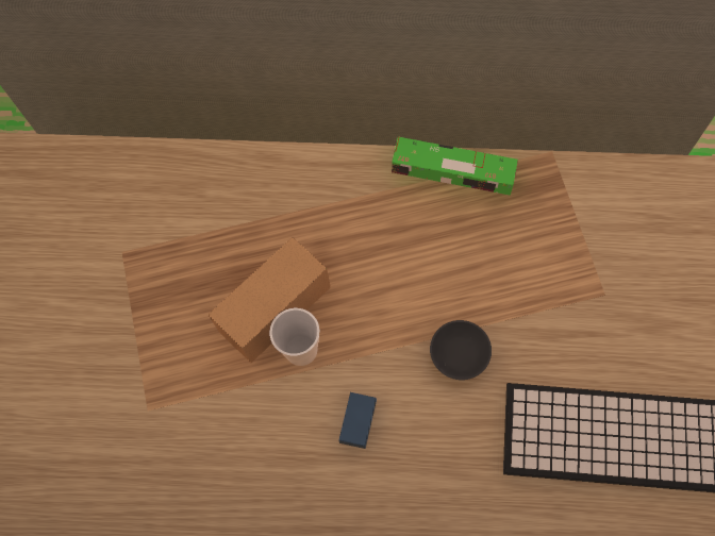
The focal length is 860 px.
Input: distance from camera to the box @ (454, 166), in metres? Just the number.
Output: 1.34
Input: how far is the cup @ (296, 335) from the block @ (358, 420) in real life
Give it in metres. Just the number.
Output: 0.16
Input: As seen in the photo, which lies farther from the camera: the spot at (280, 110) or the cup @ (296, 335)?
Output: spot at (280, 110)
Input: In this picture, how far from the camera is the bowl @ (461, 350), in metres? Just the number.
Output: 1.27
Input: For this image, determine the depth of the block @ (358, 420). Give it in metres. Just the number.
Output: 1.21
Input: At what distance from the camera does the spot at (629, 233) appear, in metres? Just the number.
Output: 1.33
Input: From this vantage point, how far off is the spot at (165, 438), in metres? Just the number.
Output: 1.24
